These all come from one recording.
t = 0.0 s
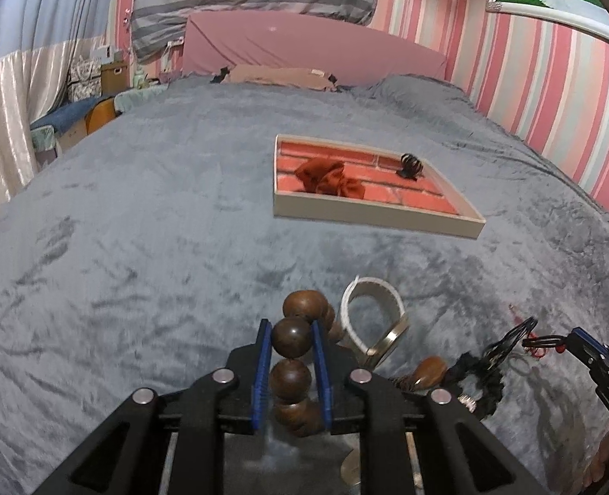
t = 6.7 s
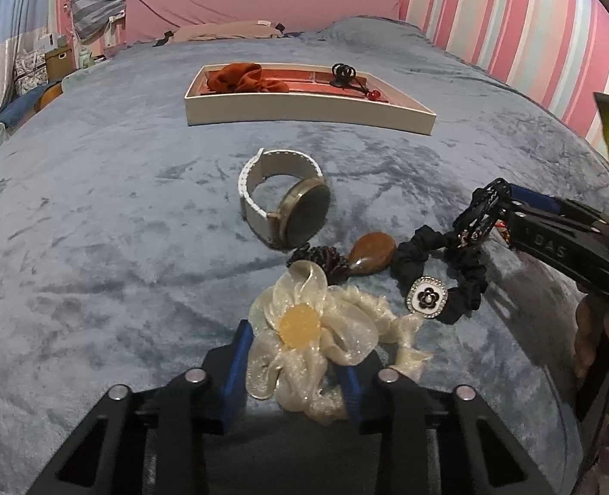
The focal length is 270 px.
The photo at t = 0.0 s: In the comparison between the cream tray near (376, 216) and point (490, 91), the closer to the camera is the cream tray near (376, 216).
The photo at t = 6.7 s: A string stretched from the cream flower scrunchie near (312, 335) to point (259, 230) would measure 3.1 inches.
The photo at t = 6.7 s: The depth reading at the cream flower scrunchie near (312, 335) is 3.9 inches.
